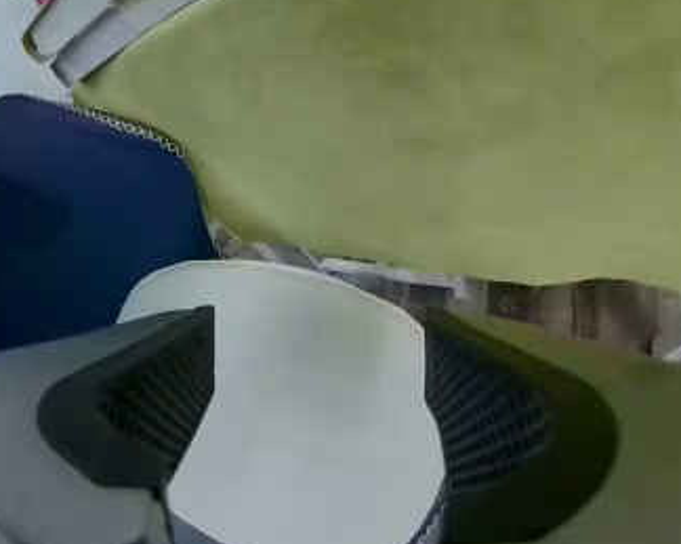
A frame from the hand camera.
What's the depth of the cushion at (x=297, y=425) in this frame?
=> Around 12 inches.
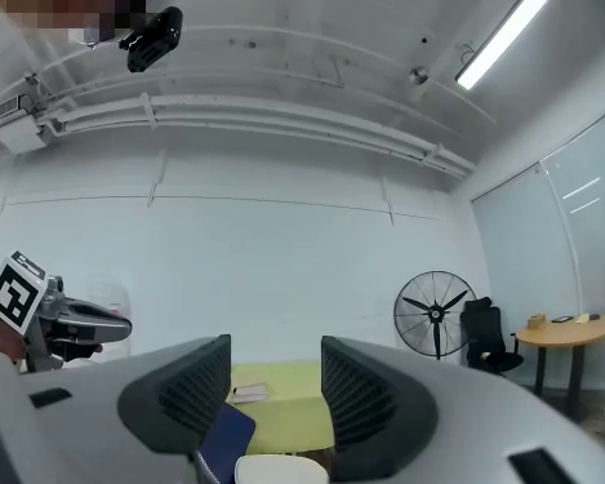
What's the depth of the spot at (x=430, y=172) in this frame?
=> Around 108 inches.
